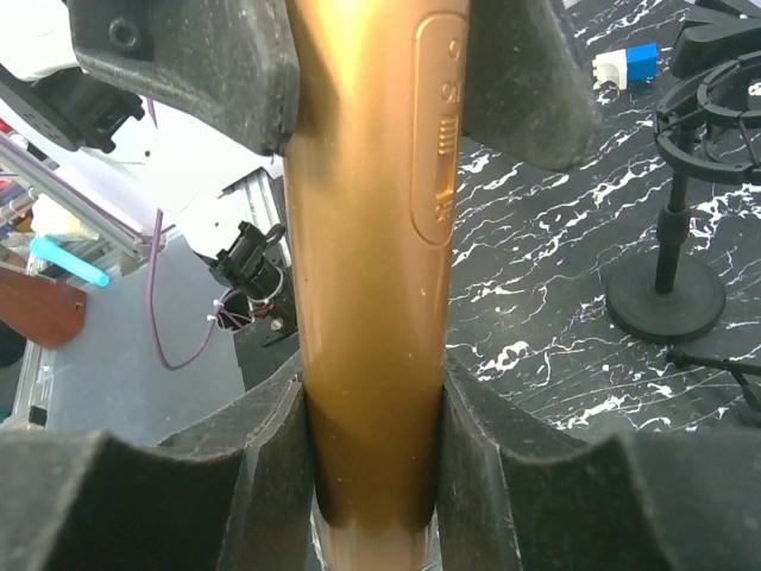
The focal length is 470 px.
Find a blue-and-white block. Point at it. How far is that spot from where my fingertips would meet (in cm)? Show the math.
Where the fingertips would meet: pixel (376, 352), depth ~ 14.9 cm
Blue-and-white block: pixel (633, 64), depth ~ 65.2 cm
Forward = object depth - fingertip depth = 65.2 - 14.9 = 50.3 cm
Right of the fingertips ~ 35.8 cm
Down from the fingertips ~ -33.8 cm
Straight-line distance = sqrt(forward**2 + right**2 + down**2) = sqrt(50.3**2 + 35.8**2 + (-33.8)**2) = 70.4 cm
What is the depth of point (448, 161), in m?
0.08
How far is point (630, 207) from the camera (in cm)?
56.7
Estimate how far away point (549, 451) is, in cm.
6.6
